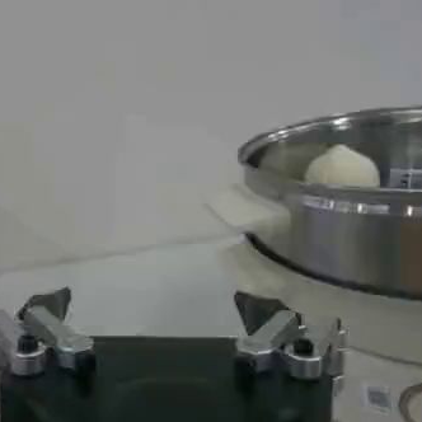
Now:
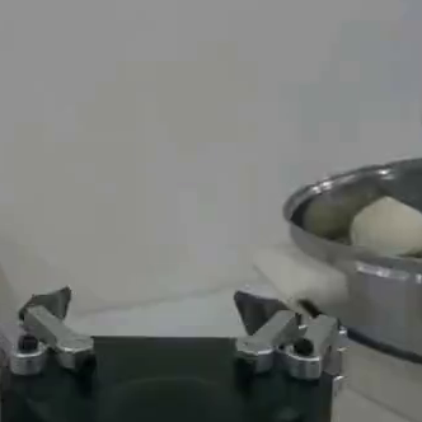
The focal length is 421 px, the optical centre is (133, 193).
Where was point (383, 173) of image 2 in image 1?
[337, 123]
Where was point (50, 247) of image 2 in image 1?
[14, 198]
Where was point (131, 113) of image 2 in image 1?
[97, 62]
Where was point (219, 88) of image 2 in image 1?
[186, 39]
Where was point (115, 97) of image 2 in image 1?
[80, 45]
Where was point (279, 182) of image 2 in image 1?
[242, 137]
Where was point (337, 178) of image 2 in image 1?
[293, 127]
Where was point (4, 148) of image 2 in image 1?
out of view
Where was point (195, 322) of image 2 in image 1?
[156, 271]
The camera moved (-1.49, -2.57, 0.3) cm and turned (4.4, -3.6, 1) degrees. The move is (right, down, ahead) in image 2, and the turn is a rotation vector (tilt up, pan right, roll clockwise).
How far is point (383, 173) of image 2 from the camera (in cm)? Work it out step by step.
In image 1: (337, 123)
Lens distortion: small
Without the rotation = (337, 123) rotated by (-4.4, 3.6, -1) degrees = (367, 150)
Parallax in y = 150 - 173 = -23 px
Pixels from centre = 150 - 193 = -43 px
Depth = (focal length × move down - pixels from centre × move ahead) / parallax = (421 × (-2.57) - (-43) × 0.3) / (-23) = (-1081.97 - (-12.9)) / (-23) = -1069.07 / (-23) = 46.5 cm
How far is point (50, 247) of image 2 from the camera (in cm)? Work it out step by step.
In image 1: (14, 198)
Lens distortion: small
Without the rotation = (14, 198) rotated by (-4.4, 3.6, -1) degrees = (42, 232)
Parallax in y = 232 - 247 = -15 px
Pixels from centre = 232 - 193 = 39 px
Depth = (focal length × move down - pixels from centre × move ahead) / parallax = (421 × (-2.57) - 39 × 0.3) / (-15) = (-1081.97 - 11.7) / (-15) = -1093.67 / (-15) = 72.9 cm
